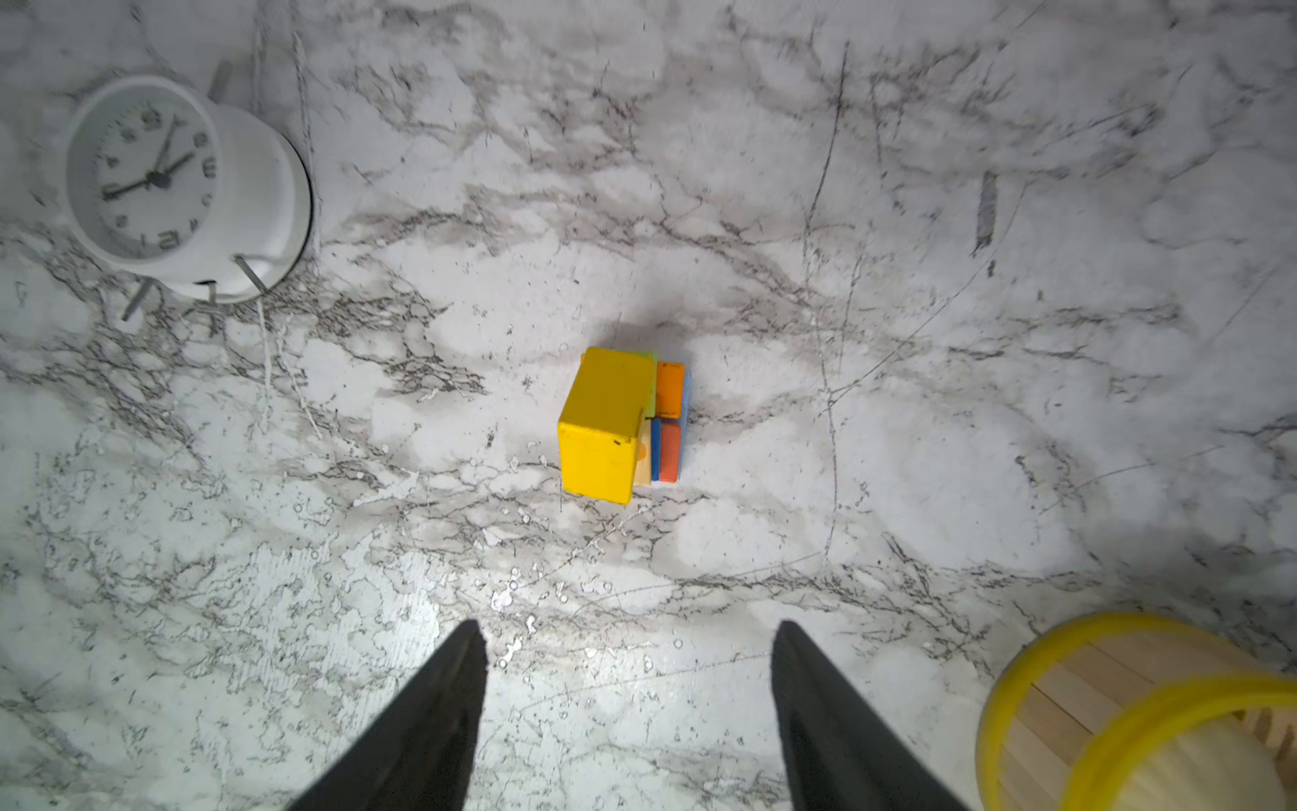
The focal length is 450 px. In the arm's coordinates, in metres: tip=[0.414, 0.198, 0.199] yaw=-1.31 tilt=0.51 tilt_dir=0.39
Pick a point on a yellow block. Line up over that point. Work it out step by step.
Yellow block: at (601, 418)
Spot straight below the gripper: (647, 490)
Gap right in the image ≈ -0.013 m
Gap up in the image ≈ 0.044 m
Image right, in the arm's axes = (cos(yaw), sin(yaw)) = (cos(-1.31), sin(-1.31)) = (0.258, -0.966)
Image up, in the arm's axes = (-sin(yaw), cos(yaw)) = (0.966, 0.258)
Move = gap right * image right + gap up * image up = -0.013 * (0.258, -0.966) + 0.044 * (0.966, 0.258) = (0.039, 0.024) m
Target = tip + move = (0.414, 0.198) + (0.039, 0.024) = (0.453, 0.222) m
Length of the move = sqrt(0.039^2 + 0.024^2) = 0.046 m
Lined up already (within 0.02 m)? 0.046 >= 0.02, so no
